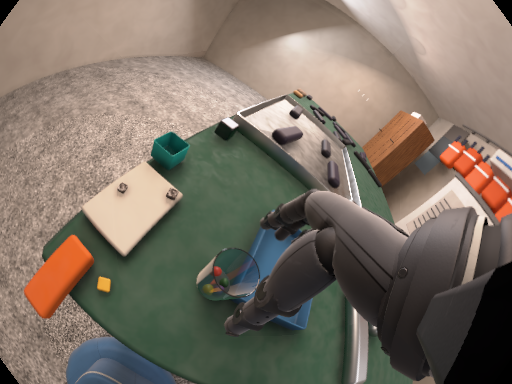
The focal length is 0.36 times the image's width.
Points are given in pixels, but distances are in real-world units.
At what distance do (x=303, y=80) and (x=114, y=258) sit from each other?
4.520 m

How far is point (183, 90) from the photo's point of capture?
227.8 centimetres

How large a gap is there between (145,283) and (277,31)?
15.841 ft

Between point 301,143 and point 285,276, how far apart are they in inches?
34.07

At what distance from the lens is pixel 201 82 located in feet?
9.104

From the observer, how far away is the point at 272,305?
0.291 feet

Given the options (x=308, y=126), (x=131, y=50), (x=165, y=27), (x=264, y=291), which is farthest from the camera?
(x=165, y=27)

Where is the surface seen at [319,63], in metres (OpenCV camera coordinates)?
(1.425, -2.883, 3.251)

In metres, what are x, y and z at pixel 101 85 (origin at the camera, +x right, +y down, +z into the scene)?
(-1.885, -1.299, 1.402)

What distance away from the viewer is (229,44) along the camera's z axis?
3556 millimetres

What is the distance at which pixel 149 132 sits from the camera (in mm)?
1481

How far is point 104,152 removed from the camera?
3.571ft

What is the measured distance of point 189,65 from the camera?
3.056 m

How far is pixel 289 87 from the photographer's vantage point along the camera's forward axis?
381.1 cm

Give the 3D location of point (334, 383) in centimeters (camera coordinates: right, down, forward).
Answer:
(18.1, 44.0, 22.7)

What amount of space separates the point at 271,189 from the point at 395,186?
4.102 metres

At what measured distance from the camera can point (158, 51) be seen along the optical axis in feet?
8.320

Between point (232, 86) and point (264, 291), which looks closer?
point (264, 291)

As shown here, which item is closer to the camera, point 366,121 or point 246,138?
point 246,138

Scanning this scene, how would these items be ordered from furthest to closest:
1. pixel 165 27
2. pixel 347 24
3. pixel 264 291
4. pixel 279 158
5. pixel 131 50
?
pixel 347 24 > pixel 165 27 > pixel 131 50 > pixel 279 158 > pixel 264 291

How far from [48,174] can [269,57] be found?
4.526 metres

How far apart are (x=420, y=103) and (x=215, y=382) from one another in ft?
17.384
